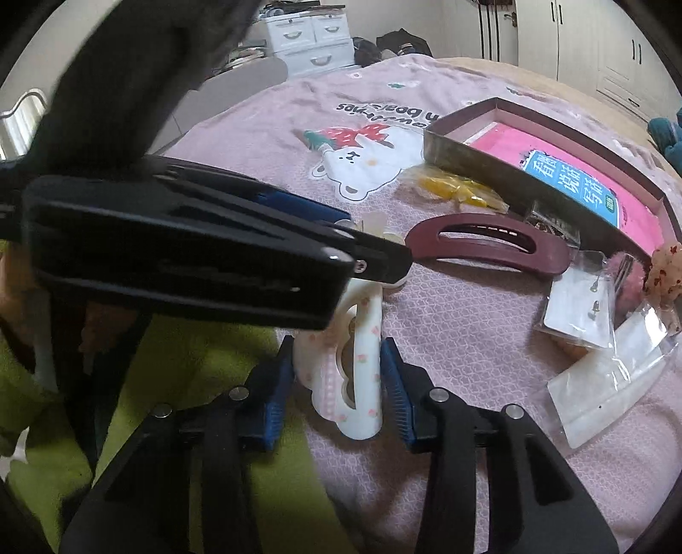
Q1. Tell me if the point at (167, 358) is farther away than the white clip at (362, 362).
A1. yes

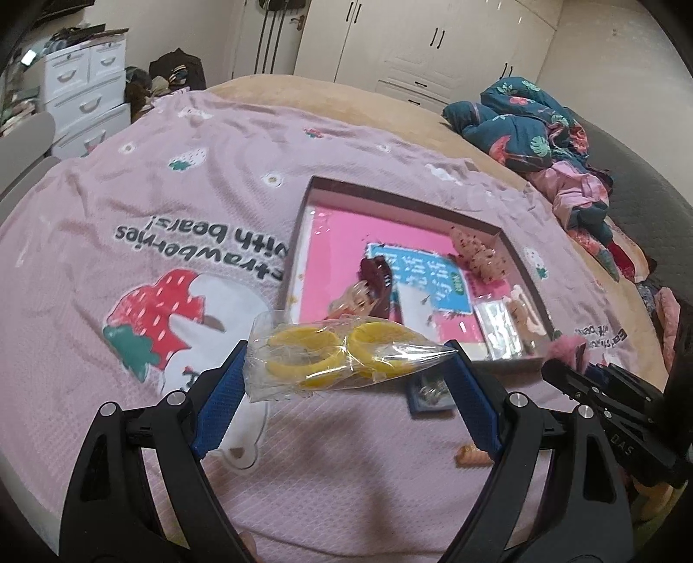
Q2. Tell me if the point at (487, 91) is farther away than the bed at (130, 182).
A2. yes

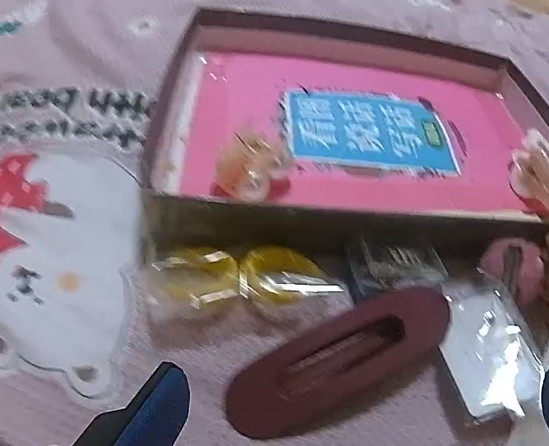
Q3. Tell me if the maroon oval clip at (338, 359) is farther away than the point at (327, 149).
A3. no

